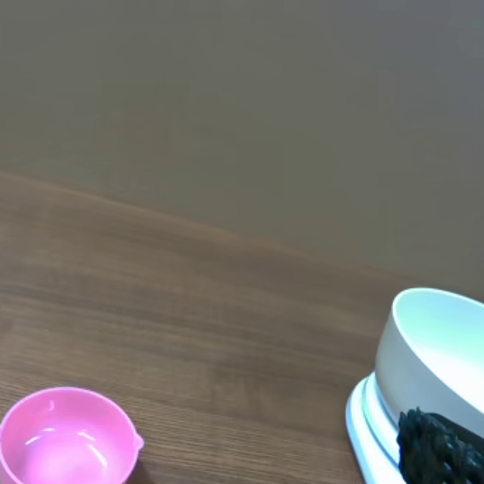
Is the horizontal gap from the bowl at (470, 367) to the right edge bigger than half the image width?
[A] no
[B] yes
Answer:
[A] no
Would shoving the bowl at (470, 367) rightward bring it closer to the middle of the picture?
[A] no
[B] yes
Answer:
[A] no
